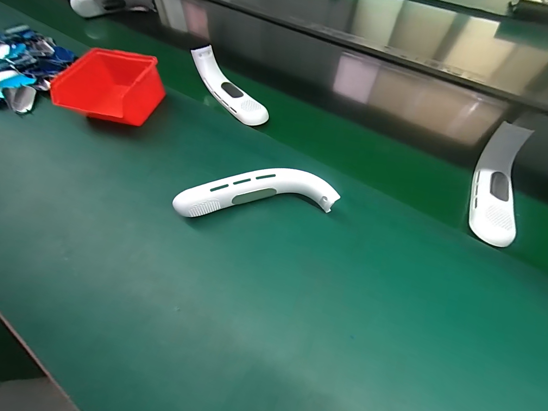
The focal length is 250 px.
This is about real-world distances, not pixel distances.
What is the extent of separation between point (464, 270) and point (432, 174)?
164 millimetres

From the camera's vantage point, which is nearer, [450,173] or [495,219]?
[495,219]

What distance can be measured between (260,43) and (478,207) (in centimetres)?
209.6

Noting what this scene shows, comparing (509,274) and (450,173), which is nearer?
(509,274)

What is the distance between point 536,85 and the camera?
0.823 m

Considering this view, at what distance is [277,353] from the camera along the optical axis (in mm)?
250

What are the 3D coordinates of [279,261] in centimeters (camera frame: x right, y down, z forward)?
(0.7, 6.7, 29.8)

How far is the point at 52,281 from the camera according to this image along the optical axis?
0.293 meters

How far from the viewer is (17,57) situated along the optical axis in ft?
1.631

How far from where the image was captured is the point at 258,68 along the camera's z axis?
2071 millimetres

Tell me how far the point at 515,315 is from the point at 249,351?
0.295 m

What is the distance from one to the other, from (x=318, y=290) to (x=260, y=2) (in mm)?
2462

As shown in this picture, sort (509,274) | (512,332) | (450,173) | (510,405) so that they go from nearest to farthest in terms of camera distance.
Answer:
(510,405)
(512,332)
(509,274)
(450,173)

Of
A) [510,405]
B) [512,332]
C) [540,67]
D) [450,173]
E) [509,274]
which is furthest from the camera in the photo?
[540,67]

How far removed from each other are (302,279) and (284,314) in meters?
0.044

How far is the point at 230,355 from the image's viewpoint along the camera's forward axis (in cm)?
24.3

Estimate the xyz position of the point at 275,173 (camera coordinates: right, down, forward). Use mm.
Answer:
(2, -40, 313)

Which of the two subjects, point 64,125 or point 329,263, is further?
point 64,125

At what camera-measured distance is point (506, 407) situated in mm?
236

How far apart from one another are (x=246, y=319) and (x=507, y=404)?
26.2 cm

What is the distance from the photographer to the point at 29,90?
1.421ft

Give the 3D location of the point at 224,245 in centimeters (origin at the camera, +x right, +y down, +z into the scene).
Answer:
(-6.2, 5.0, 31.1)

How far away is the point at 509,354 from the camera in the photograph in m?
0.259
